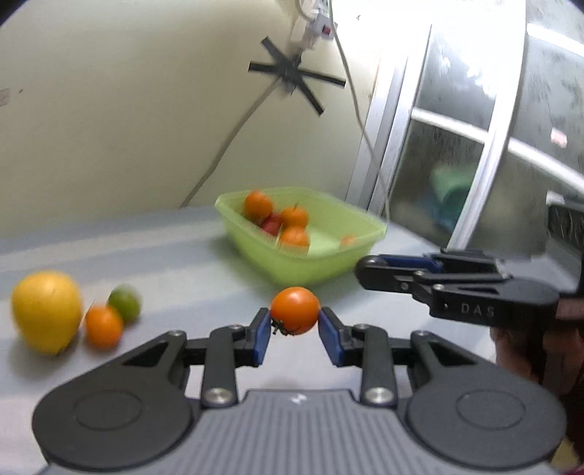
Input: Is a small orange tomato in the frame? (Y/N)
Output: Y
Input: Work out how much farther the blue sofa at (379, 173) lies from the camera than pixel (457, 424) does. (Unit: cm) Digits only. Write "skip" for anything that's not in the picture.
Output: skip
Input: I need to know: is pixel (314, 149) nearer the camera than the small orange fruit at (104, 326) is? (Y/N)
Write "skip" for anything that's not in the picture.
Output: N
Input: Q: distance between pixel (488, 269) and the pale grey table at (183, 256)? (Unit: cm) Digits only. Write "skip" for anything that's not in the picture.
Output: 30.3
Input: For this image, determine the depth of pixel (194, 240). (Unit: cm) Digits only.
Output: 32.4
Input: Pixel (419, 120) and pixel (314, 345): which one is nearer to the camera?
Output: pixel (314, 345)
